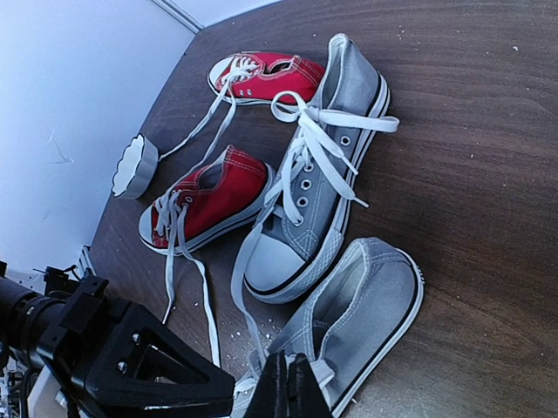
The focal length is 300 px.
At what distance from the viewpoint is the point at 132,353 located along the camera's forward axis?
13.3 cm

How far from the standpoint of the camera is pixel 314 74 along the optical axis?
0.926 ft

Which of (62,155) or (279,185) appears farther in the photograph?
(62,155)

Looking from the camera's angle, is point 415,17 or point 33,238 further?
point 33,238

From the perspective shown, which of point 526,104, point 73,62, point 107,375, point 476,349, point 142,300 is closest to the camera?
point 107,375

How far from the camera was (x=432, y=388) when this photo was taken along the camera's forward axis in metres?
0.170

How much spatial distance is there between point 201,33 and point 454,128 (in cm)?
73.2

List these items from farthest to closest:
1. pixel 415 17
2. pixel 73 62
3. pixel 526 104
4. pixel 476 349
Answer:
pixel 73 62 > pixel 415 17 > pixel 526 104 > pixel 476 349

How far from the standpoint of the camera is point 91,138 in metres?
0.659

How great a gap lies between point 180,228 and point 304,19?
0.379 m

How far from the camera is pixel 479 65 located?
0.222 metres

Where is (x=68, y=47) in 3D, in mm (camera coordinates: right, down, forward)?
(-546, -406, 537)

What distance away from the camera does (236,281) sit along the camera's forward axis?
26.1 cm

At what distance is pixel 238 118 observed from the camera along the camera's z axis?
423mm

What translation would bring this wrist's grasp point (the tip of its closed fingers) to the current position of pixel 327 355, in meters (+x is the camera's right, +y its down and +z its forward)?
(0.029, 0.048, 0.094)

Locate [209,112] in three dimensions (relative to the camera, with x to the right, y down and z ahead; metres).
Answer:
(-0.115, -0.147, 0.437)

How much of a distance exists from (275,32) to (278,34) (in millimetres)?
15

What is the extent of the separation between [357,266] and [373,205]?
8.7 cm

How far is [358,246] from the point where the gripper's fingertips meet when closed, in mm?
95

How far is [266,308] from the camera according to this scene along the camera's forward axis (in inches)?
11.16

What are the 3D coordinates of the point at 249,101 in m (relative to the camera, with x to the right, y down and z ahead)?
(-0.048, -0.151, 0.404)

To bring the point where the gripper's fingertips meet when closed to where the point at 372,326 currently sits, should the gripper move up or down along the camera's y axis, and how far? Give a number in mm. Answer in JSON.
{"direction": "down", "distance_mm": 26}

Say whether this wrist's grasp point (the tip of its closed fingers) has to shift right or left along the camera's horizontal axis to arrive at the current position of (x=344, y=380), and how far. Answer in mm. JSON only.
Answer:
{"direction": "right", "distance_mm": 42}

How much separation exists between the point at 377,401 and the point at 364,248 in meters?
0.136

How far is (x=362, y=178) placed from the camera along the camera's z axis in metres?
0.268

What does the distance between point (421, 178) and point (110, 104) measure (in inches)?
30.23

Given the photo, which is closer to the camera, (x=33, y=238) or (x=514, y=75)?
(x=514, y=75)
